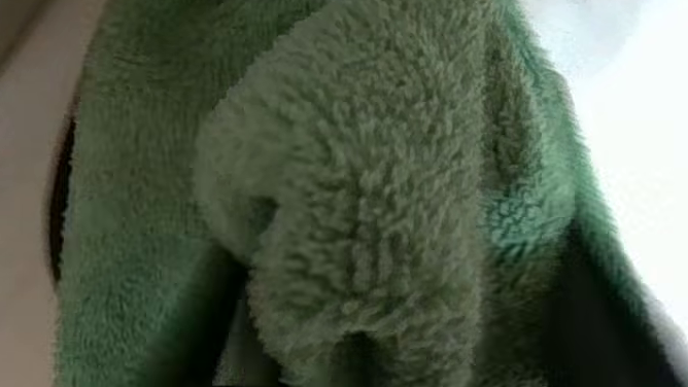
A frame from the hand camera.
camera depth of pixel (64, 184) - 15.7 cm
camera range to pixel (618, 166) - 15.9 cm
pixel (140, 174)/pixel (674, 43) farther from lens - Pixel (674, 43)
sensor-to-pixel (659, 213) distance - 16.2 cm
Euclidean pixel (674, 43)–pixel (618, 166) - 3.0 cm
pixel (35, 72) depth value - 14.9 cm
